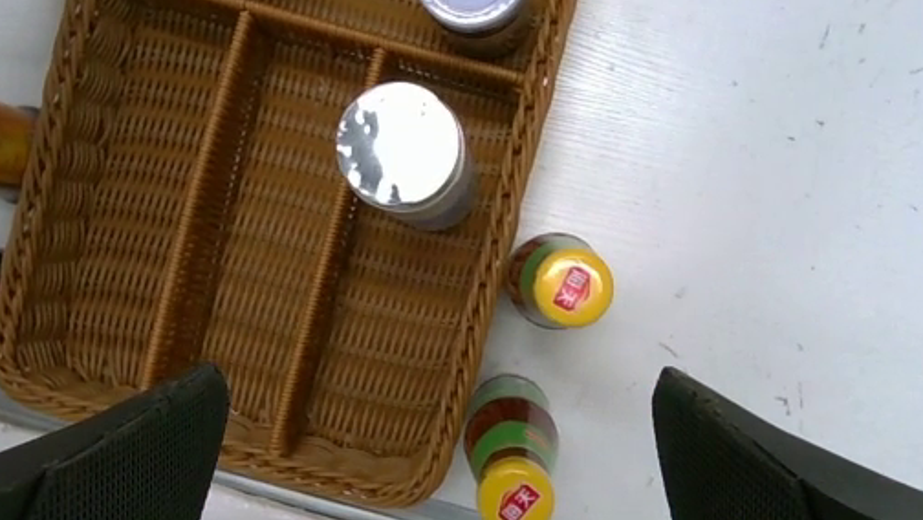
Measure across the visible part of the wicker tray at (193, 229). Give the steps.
Real span ≈ 29.4 cm
Opposite edges: (46, 81), (521, 196)
Span in pixels = √((521 - 46)² + (196 - 81)²) = 489 px
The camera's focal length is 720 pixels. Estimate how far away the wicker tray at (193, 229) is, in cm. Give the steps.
Depth = focal length · real span / span in pixels = 720 · 29.4 / 489 = 43.3 cm
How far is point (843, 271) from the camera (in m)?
0.476
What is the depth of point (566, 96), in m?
0.477
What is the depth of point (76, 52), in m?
0.428
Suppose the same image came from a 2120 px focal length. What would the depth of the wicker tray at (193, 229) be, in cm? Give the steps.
Depth = focal length · real span / span in pixels = 2120 · 29.4 / 489 = 127.5 cm
